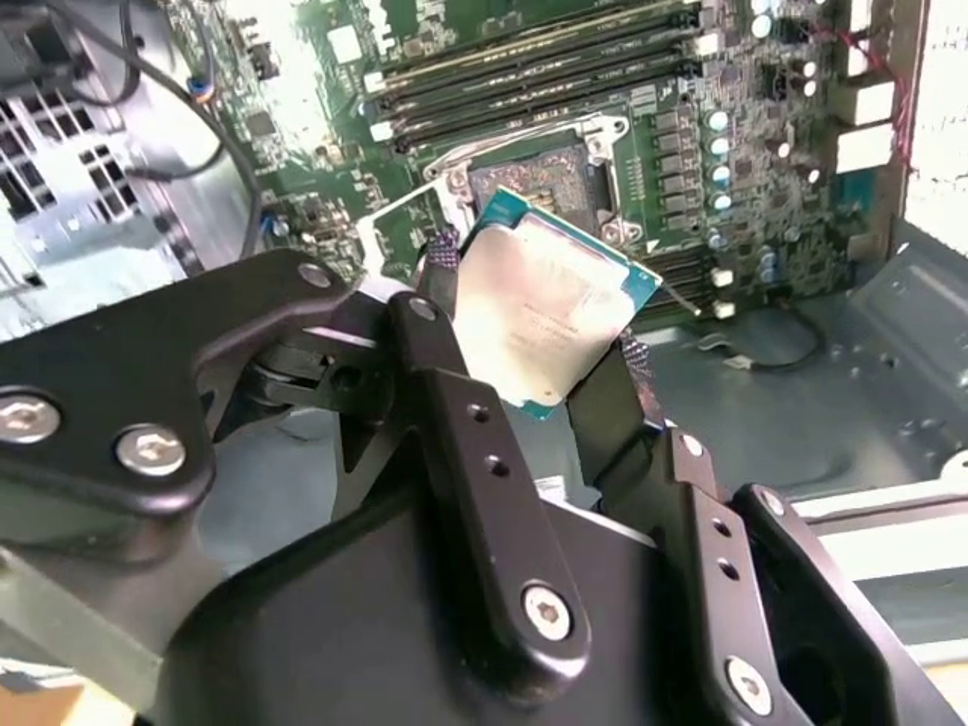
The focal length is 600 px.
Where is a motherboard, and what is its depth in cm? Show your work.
Position in the image: (673, 127)
Endpoints: (254, 163), (878, 163)
Apparent size = 878 − 254 = 624 px
True size ≈ 29.5 cm
Depth = focal length × true size / apparent size = 600 × 29.5 / 624 = 28.4 cm
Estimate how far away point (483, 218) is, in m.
0.14
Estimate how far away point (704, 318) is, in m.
0.34
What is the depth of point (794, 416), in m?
0.27
